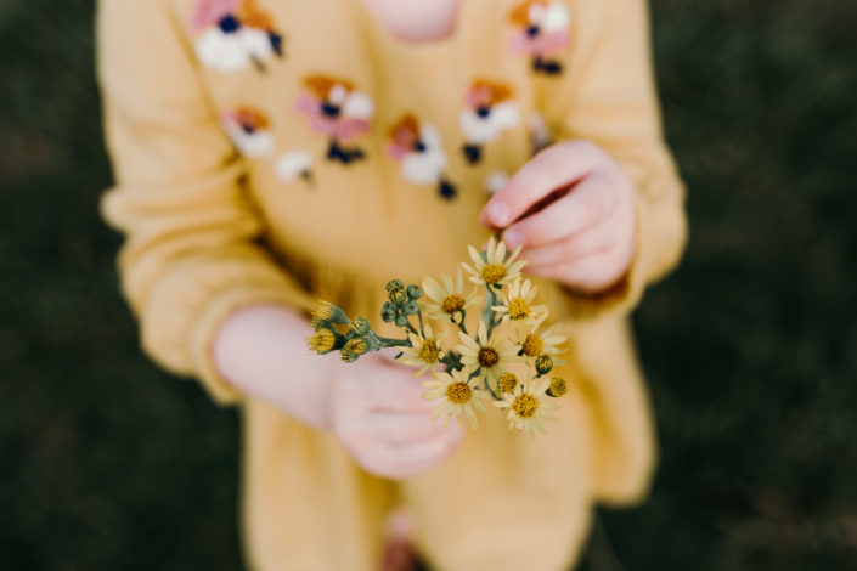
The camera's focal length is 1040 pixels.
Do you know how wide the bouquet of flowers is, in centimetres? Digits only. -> 9.0
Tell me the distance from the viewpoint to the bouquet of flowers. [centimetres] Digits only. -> 36.8
